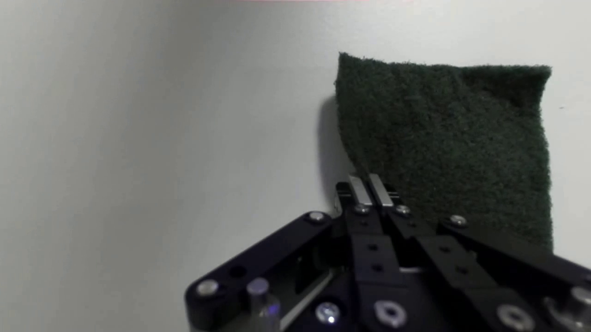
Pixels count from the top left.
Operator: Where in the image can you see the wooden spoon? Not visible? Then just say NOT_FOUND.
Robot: NOT_FOUND
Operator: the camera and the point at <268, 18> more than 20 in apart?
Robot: no
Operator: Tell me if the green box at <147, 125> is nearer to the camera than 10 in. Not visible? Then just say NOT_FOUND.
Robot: NOT_FOUND
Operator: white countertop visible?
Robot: yes
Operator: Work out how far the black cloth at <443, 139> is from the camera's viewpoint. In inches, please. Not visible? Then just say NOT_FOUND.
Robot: approx. 6.8 in
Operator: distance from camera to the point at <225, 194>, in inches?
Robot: approx. 6.8 in
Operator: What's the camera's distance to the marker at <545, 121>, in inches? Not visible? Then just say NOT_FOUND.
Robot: NOT_FOUND
